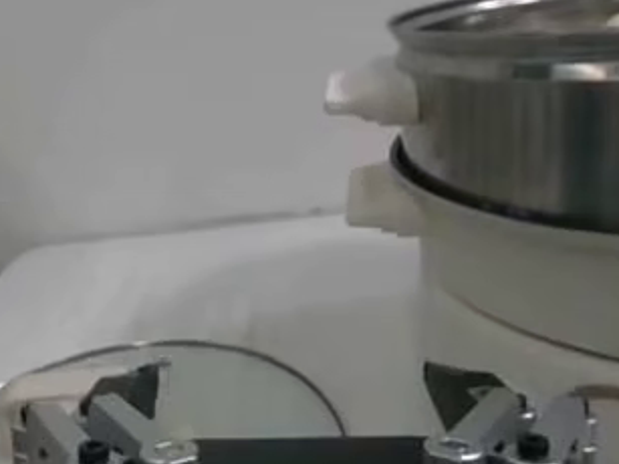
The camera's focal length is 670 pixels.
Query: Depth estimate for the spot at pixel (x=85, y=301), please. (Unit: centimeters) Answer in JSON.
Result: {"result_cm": 60.1}
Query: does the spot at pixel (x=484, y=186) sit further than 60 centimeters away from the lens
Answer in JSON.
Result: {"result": false}
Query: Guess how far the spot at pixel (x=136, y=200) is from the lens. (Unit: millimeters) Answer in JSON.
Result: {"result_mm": 738}
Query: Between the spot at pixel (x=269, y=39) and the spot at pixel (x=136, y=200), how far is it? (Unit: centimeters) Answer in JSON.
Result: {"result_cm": 23.2}
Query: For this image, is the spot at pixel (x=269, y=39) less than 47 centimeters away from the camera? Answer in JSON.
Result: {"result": false}
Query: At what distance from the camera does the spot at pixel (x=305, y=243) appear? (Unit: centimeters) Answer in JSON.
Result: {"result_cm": 67.2}
